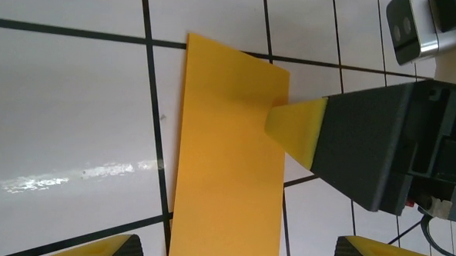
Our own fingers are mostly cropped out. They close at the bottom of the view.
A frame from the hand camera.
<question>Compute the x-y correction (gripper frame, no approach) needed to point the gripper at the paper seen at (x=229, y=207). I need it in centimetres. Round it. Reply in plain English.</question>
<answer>To center the paper seen at (x=229, y=207) on the tool axis, the gripper moves 1 cm left and 6 cm down.</answer>
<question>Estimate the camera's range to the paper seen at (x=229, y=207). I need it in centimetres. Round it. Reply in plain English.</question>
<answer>The photo places the paper seen at (x=229, y=207) at a depth of 20 cm.</answer>
